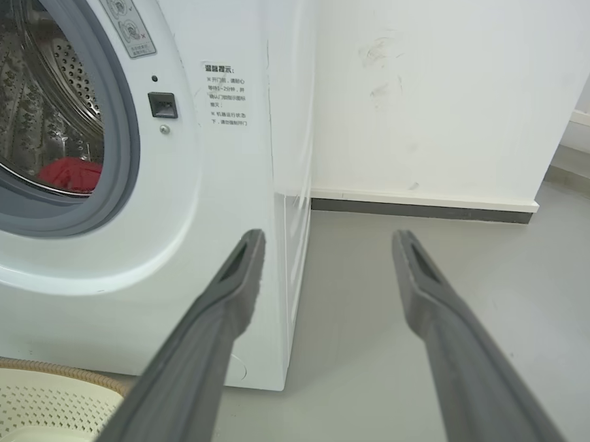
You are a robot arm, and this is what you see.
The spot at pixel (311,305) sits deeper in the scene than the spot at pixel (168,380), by 65.3 cm.
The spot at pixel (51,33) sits 65.2 cm from the camera.
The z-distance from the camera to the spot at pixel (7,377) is 46.2 cm.
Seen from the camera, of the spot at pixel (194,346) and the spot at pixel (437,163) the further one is the spot at pixel (437,163).
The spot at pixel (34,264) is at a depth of 45.3 cm.
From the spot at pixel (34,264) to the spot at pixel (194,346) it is 50.4 cm.
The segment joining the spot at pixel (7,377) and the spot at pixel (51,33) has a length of 62.2 cm.
